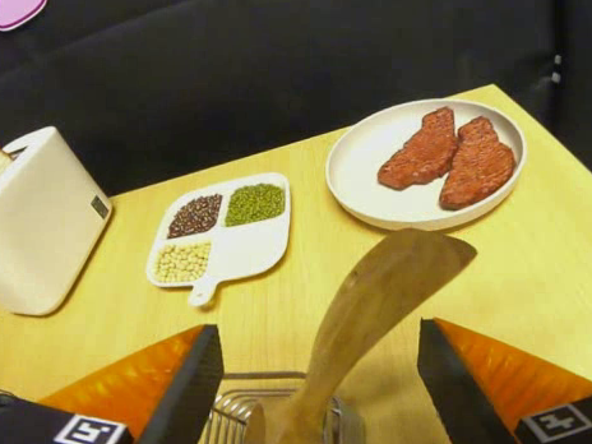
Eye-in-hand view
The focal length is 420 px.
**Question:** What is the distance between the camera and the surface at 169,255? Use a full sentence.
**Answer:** The surface at 169,255 appears at a camera distance of 42.6cm.

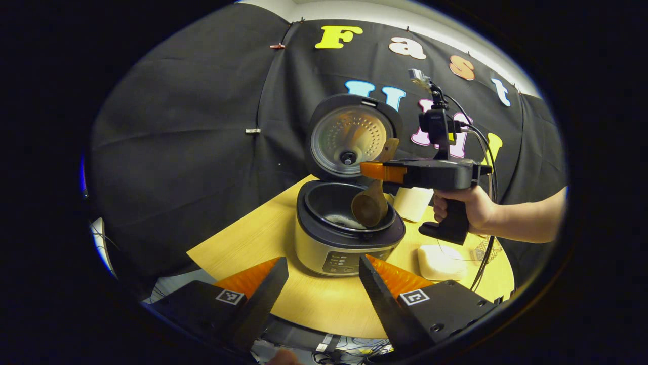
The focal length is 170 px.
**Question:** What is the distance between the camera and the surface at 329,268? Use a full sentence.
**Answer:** The surface at 329,268 appears at a camera distance of 26.3cm.

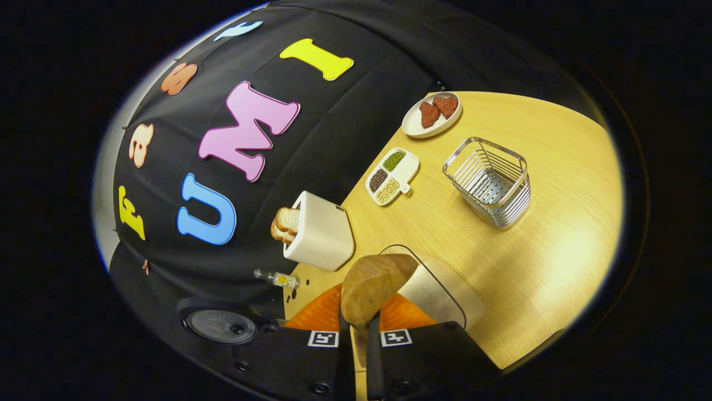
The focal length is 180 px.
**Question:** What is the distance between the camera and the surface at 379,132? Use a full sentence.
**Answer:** The surface at 379,132 appears at a camera distance of 65.8cm.

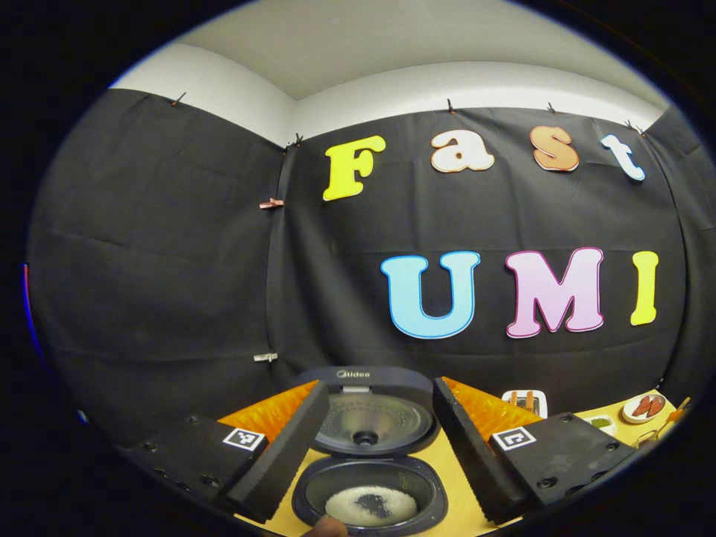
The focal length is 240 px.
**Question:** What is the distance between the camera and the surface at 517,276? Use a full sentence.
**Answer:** The surface at 517,276 appears at a camera distance of 60.5cm.

